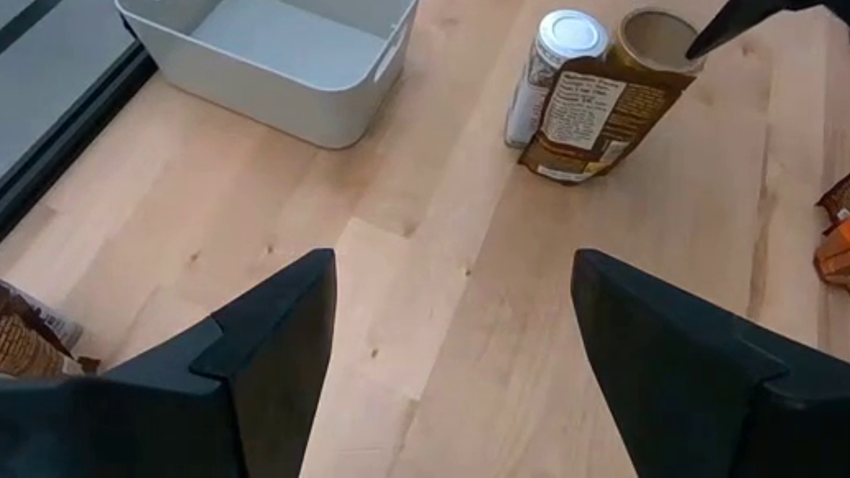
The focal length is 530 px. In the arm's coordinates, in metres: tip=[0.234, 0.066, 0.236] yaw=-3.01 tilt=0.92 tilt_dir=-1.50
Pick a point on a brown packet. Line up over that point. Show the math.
Brown packet: pixel (839, 201)
Where the gripper would land: (391, 442)
Error right in the picture ≈ 0.335 m
Error up in the picture ≈ 0.164 m
Picture right, in the arm's axes = (cos(yaw), sin(yaw)) = (cos(-3.01), sin(-3.01)) = (-0.991, -0.131)
Picture up, in the arm's axes = (-sin(yaw), cos(yaw)) = (0.131, -0.991)
Move = error right × picture right + error up × picture up = 0.335 × (-0.991, -0.131) + 0.164 × (0.131, -0.991) = (-0.311, -0.206) m
Target = tip + move = (0.234, 0.066) + (-0.311, -0.206) = (-0.077, -0.140) m
Length of the move = √((-0.311)² + (-0.206)²) = 0.373 m
Already lined up (within 0.02 m)? 0.373 ≥ 0.02, so no
